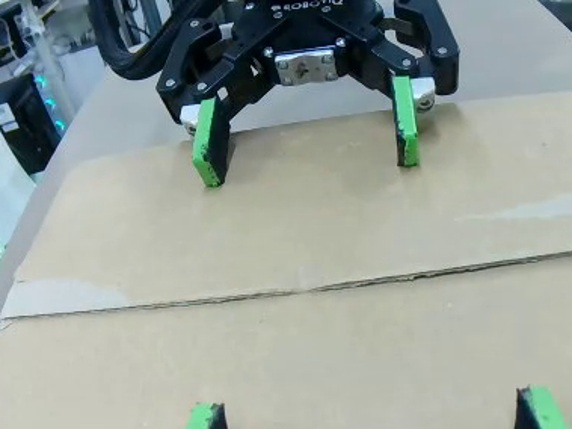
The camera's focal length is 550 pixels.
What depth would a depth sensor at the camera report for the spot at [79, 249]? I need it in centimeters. 24.5
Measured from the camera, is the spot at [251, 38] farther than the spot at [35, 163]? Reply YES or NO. NO.
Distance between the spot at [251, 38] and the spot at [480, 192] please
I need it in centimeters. 13.7
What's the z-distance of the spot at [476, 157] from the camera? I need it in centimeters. 23.7
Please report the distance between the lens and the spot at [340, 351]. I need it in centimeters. 17.5
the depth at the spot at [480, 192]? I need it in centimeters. 21.8
